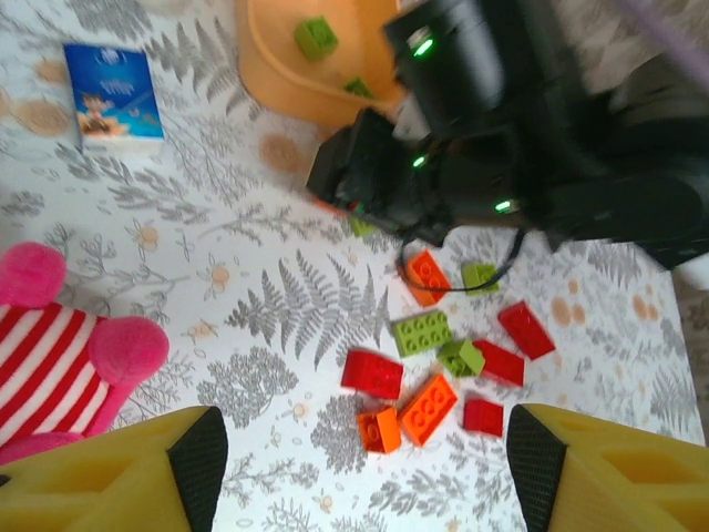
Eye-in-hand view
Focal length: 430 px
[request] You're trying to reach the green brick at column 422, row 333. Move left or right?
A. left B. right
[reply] B
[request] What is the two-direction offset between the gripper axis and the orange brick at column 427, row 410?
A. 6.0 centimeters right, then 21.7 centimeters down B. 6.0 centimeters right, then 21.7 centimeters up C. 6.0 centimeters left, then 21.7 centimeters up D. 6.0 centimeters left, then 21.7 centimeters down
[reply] A
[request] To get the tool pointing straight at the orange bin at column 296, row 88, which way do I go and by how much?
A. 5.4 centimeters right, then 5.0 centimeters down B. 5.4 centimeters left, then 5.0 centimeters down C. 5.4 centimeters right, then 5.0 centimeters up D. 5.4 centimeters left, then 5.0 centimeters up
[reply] D
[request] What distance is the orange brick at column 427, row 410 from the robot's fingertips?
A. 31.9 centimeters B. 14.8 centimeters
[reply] A
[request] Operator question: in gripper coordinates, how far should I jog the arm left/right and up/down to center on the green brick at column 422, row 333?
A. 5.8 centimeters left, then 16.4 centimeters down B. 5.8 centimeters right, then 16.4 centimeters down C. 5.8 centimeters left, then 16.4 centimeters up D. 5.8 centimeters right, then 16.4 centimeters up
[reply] B
